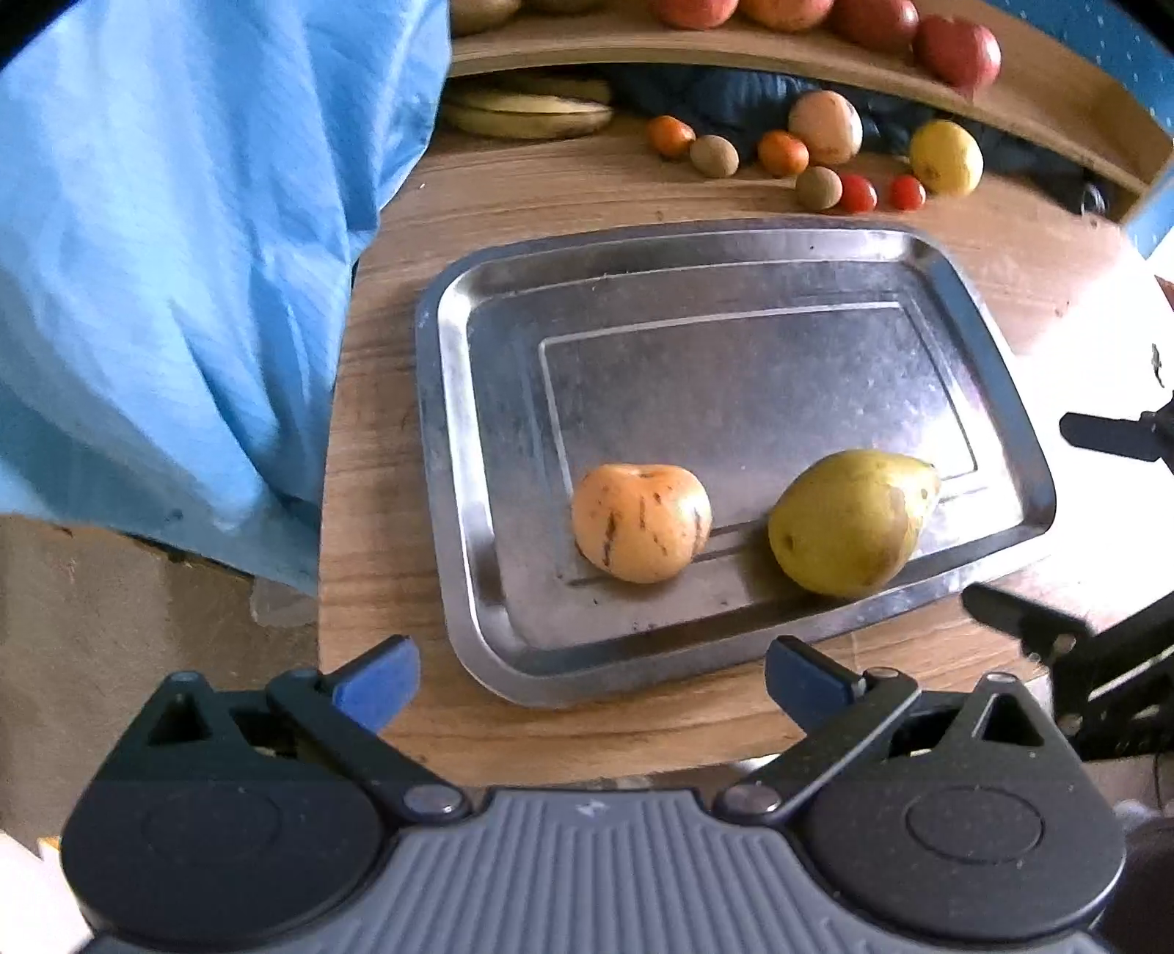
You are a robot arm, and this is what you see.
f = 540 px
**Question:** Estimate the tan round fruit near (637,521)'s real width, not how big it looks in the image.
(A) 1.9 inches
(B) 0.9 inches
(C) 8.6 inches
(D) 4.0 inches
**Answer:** (A)

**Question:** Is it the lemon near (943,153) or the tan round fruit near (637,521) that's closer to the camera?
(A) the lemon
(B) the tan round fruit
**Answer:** (B)

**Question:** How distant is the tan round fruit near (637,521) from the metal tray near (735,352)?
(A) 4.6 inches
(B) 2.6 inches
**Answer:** (A)

